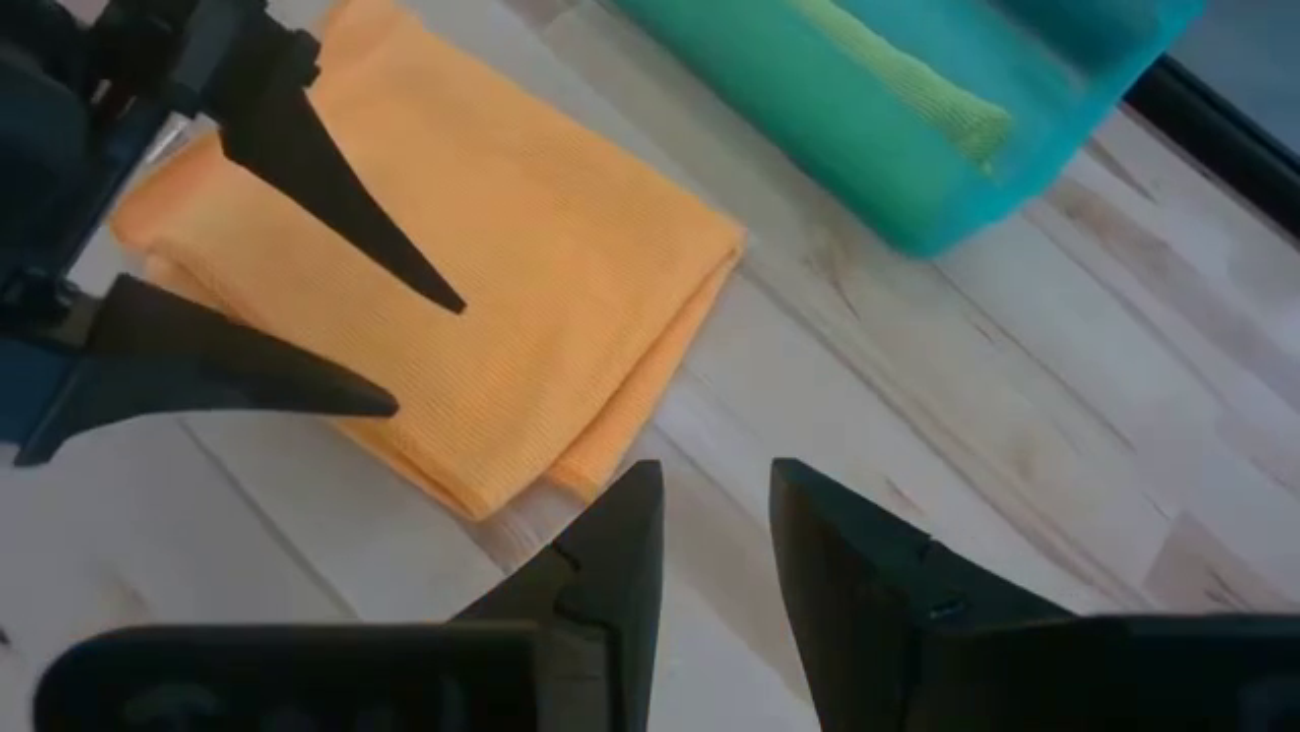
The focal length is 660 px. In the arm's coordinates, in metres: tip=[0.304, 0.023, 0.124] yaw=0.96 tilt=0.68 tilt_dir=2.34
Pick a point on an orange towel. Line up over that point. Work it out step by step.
Orange towel: pixel (583, 253)
Going straight down, the gripper lands at: (621, 535)
Gap right in the picture ≈ -0.018 m
Gap up in the picture ≈ 0.117 m
Picture right, in the arm's axes = (cos(yaw), sin(yaw)) = (cos(0.96), sin(0.96)) = (0.574, 0.819)
Picture up, in the arm's axes = (-sin(yaw), cos(yaw)) = (-0.819, 0.574)
Move = gap right × picture right + gap up × picture up = -0.018 × (0.574, 0.819) + 0.117 × (-0.819, 0.574) = (-0.106, 0.052) m
New position = tip + move = (0.304, 0.023) + (-0.106, 0.052) = (0.198, 0.075) m
Distance to move = √((-0.106)² + 0.052²) = 0.118 m
Lined up before the move (within 0.02 m)? 0.118 ≥ 0.02, so no
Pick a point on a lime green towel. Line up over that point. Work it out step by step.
Lime green towel: pixel (967, 118)
Going straight down, the gripper lands at: (621, 535)
Gap right in the picture ≈ 0.130 m
Gap up in the picture ≈ 0.158 m
Picture right, in the arm's axes = (cos(yaw), sin(yaw)) = (cos(0.96), sin(0.96)) = (0.574, 0.819)
Picture up, in the arm's axes = (-sin(yaw), cos(yaw)) = (-0.819, 0.574)
Move = gap right × picture right + gap up × picture up = 0.130 × (0.574, 0.819) + 0.158 × (-0.819, 0.574) = (-0.055, 0.197) m
New position = tip + move = (0.304, 0.023) + (-0.055, 0.197) = (0.249, 0.220) m
Distance to move = √((-0.055)² + 0.197²) = 0.205 m
Lined up before the move (within 0.02 m)? 0.205 ≥ 0.02, so no
